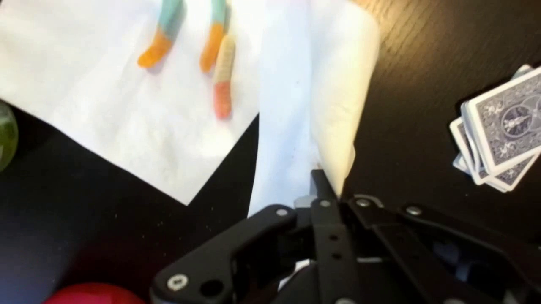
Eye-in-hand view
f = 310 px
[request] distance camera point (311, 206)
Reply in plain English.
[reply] The distance between the camera and point (311, 206) comes out to 0.126m.
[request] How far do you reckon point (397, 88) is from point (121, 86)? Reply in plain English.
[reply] The estimated distance from point (121, 86) to point (397, 88) is 0.199m.
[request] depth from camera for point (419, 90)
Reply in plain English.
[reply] Point (419, 90) is at a depth of 0.238m.
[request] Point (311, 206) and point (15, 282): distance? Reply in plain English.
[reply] A straight line from point (311, 206) to point (15, 282) would be 0.276m long.
